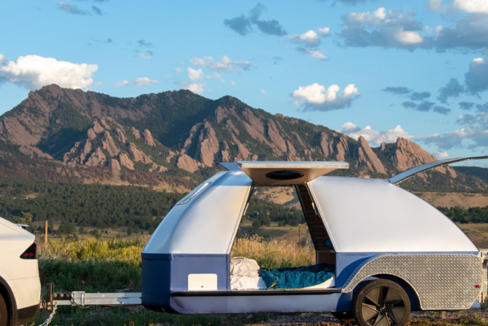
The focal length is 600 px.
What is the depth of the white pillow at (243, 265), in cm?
762.1
